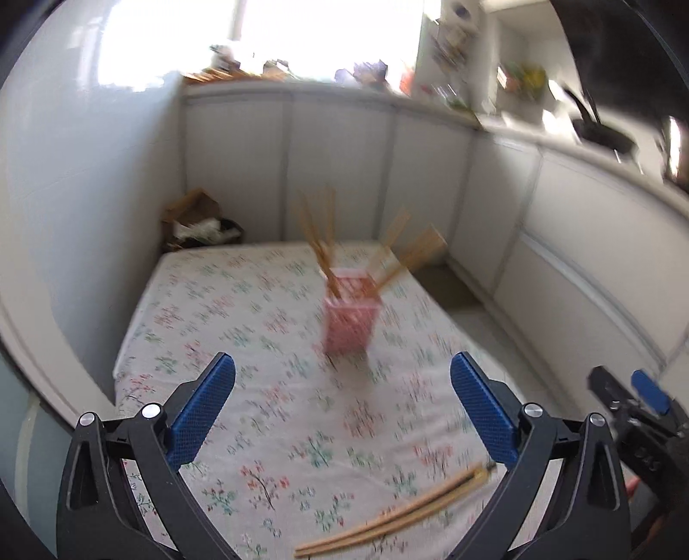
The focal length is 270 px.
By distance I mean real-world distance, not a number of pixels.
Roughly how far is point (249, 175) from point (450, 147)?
83.1 centimetres

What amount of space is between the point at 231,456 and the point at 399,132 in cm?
109.1

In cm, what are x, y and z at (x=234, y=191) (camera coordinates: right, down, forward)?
(-41.7, -34.2, 90.4)

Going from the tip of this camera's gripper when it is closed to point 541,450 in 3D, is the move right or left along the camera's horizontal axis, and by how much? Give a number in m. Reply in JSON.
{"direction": "right", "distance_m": 0.052}

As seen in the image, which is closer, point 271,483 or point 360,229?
point 271,483

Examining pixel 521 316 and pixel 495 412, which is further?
pixel 521 316

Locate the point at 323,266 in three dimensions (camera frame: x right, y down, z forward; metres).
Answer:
(-0.030, -0.022, 0.373)

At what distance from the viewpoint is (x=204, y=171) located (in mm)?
828

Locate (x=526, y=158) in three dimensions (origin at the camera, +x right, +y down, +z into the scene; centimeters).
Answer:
(65.8, -44.7, 71.6)

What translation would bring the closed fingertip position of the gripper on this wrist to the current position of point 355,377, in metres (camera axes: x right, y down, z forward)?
(0.016, 0.102, 0.238)

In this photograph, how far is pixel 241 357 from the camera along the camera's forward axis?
1.195 feet

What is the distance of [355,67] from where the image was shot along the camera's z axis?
1.130 meters

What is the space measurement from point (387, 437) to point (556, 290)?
75.1 centimetres

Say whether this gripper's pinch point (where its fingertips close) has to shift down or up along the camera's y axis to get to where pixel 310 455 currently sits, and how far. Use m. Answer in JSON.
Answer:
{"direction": "down", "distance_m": 0.166}

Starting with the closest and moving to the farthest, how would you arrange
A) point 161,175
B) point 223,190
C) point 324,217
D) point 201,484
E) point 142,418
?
point 142,418, point 201,484, point 161,175, point 223,190, point 324,217

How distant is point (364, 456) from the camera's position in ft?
0.868

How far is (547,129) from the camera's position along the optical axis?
97.6 centimetres

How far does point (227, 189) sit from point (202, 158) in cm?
16.2

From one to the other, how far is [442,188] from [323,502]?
3.896ft

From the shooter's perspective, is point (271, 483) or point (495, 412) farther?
point (271, 483)

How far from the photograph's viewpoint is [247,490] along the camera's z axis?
0.676 feet

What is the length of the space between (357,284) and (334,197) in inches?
27.48

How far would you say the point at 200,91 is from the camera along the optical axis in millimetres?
639

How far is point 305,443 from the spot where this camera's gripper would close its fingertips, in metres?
0.215

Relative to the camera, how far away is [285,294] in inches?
19.76

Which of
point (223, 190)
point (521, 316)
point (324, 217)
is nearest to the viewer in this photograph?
point (521, 316)

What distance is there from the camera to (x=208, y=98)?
67.4cm
